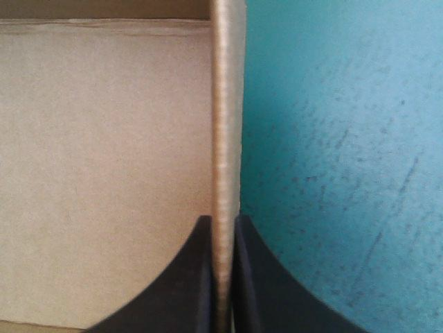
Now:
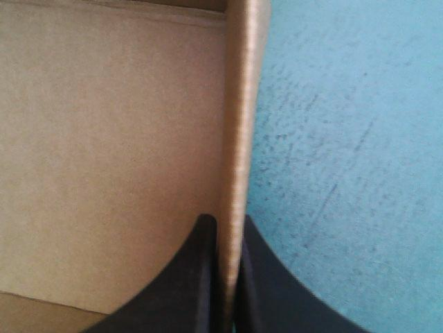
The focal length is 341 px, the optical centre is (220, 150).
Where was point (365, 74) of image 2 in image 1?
[403, 102]
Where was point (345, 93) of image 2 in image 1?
[381, 125]
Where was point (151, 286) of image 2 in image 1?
on the gripper
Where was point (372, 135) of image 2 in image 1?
[420, 172]
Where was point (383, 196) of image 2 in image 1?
[442, 248]
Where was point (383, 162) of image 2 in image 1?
[437, 203]
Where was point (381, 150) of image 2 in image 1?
[432, 189]
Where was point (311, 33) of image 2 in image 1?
[334, 64]
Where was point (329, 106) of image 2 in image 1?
[363, 142]
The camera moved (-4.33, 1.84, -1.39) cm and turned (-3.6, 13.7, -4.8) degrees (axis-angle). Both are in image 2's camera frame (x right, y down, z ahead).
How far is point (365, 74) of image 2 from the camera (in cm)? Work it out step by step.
Match in image 1: (403, 102)
Lens distortion: small
Corrected for the turn = (403, 102) rotated by (3.6, -13.7, 4.8) degrees = (313, 96)
Disparity in x = 313 − 365 = -52 px
Pixels from centre = 313 − 220 = 93 px
Depth = (focal length × move right − pixels from centre × move ahead) / disparity = (341 × (-4.33) − 93 × (-1.39)) / (-52) = (-1476.53 − (-129.27)) / (-52) = -1347.26 / (-52) = 25.9 cm
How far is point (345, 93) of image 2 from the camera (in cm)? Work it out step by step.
Match in image 1: (381, 125)
Lens distortion: small
Corrected for the turn = (381, 125) rotated by (3.6, -13.7, 4.8) degrees = (293, 115)
Disparity in x = 293 − 345 = -52 px
Pixels from centre = 293 − 220 = 73 px
Depth = (focal length × move right − pixels from centre × move ahead) / disparity = (341 × (-4.33) − 73 × (-1.39)) / (-52) = (-1476.53 − (-101.47)) / (-52) = -1375.06 / (-52) = 26.4 cm
